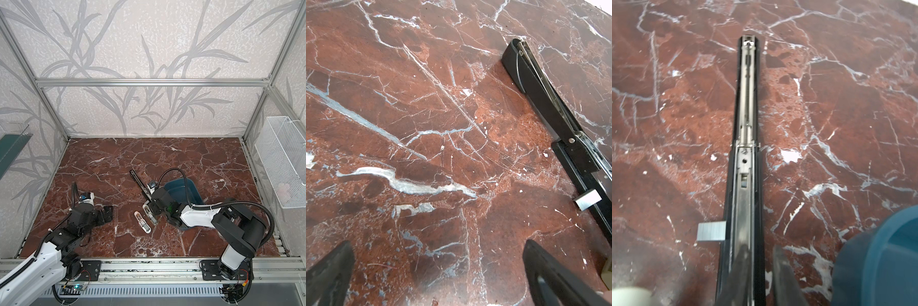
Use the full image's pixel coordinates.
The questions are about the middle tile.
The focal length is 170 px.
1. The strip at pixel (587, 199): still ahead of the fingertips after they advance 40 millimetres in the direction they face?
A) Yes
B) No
A
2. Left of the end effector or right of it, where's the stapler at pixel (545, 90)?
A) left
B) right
B
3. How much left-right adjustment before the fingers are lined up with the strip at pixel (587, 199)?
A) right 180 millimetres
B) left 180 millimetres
A
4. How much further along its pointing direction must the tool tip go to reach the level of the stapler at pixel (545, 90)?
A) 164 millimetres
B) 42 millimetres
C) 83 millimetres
A
